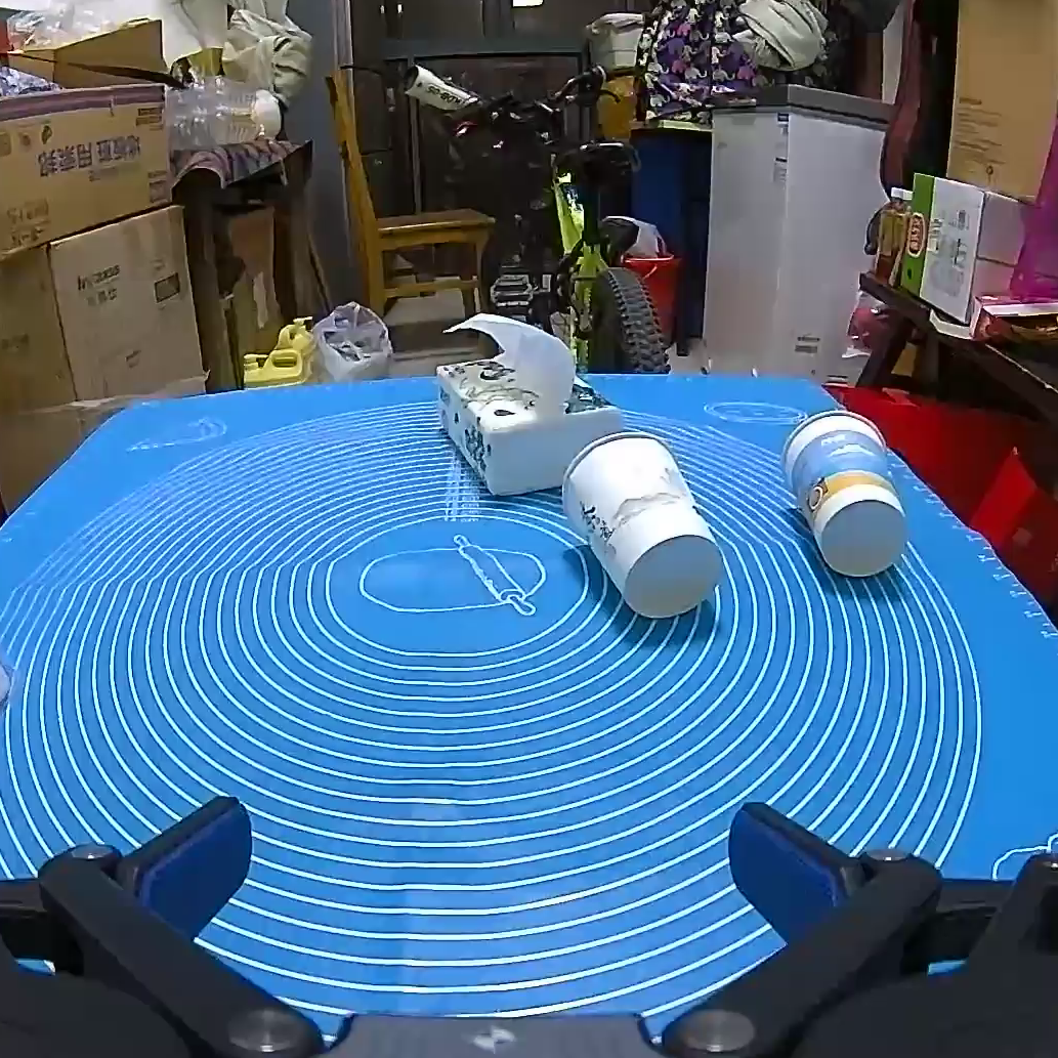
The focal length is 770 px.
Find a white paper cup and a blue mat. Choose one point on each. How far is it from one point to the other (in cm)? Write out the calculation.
White paper cup: pixel (638, 527), depth ≈ 33.6 cm
Blue mat: pixel (452, 734), depth ≈ 30.0 cm
Difference across the image ≈ 11.9 cm
Depth difference = 33.6 - 30.0 = 3.6 cm
Distance = sqrt(difference across the image^2 + depth difference^2) = sqrt(11.9^2 + 3.6^2) = 12.4 cm
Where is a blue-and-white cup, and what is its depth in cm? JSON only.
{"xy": [845, 492], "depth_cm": 36.2}
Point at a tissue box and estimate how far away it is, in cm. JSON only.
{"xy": [519, 417], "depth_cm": 44.2}
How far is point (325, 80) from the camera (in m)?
1.685
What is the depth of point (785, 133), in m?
1.188
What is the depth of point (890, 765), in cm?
27.4
